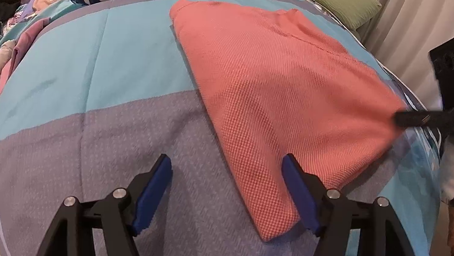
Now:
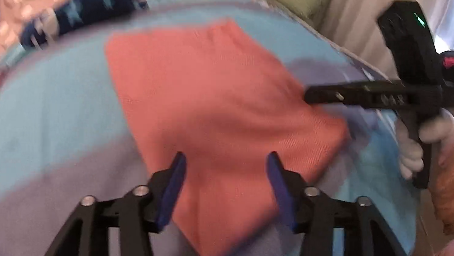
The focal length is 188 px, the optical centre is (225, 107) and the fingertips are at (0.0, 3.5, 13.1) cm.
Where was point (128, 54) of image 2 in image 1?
[197, 19]
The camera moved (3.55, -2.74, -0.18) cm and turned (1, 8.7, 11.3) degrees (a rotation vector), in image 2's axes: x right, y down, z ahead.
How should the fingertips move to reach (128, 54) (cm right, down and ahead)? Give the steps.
Same point in image 1: (197, 19)
Lens distortion: large, but it mostly cancels out here
With the camera's turn undone = (197, 19) rotated by (-1, -8.7, -11.3) degrees = (150, 30)
Shift in y = 30 - 54 = -24 px
Pixels from centre = 30 - 107 = -77 px
Depth = (focal length × move down - pixels from centre × move ahead) / shift = (188 × (-2.74) - (-77) × (-0.18)) / (-24) = (-515.12 - 13.86) / (-24) = -528.98 / (-24) = 22.0 cm
Right of the camera ≈ -13.0 cm
Down from the camera ≈ -7.0 cm
From the fingertips = (right, down, depth) - fingertips = (-13.0, -7.0, 22.0) - (0.0, 3.5, 13.1) = (-13.0, -10.5, 8.9) cm
Between the fingers? no
